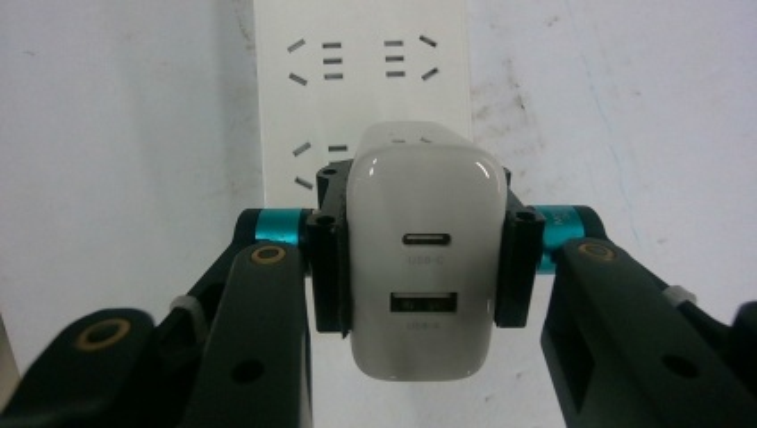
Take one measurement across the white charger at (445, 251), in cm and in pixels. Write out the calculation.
Physical size ≈ 3.4 cm
Endpoints: (350, 251), (499, 251)
Size in the image = 499 - 350 = 149 px
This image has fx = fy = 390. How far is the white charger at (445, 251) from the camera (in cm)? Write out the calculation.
Depth = focal length * physical size / size in the image = 390 * 3.4 / 149 = 8.9 cm
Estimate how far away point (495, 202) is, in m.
0.085
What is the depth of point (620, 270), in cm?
7.0
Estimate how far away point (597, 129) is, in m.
0.195
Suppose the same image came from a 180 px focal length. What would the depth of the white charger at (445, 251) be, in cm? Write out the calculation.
Depth = focal length * physical size / size in the image = 180 * 3.4 / 149 = 4.1 cm
